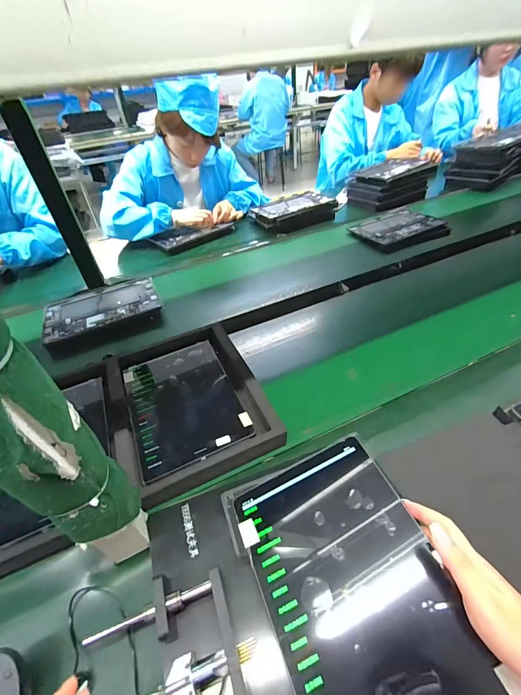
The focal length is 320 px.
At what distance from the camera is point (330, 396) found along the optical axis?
511 mm

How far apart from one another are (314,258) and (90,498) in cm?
82.8

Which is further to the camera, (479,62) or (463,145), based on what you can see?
(479,62)

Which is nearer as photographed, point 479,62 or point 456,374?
point 456,374

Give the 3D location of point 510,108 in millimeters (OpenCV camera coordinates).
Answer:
(1207, -1154, 1538)

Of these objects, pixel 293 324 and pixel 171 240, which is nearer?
pixel 293 324

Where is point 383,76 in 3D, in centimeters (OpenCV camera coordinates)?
(48.9, -107.4, 126.4)

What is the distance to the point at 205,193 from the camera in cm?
120.9

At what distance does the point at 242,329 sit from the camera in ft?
2.320

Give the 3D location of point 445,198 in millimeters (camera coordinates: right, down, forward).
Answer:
(678, -545, 1164)

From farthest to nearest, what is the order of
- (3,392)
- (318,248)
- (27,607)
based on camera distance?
(318,248), (27,607), (3,392)

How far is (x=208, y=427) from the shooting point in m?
0.483

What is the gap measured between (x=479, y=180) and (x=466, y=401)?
3.389 ft

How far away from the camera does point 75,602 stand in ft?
1.118

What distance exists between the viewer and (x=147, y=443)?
0.469 meters

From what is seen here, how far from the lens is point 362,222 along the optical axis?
101.2cm

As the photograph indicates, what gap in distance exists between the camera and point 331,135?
1427mm

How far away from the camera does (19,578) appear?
37.5 cm

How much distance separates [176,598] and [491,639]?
0.258 meters

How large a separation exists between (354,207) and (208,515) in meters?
1.139

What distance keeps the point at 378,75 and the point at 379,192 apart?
60.7cm

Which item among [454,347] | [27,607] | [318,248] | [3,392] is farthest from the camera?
[318,248]

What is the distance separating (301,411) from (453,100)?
183.2 cm
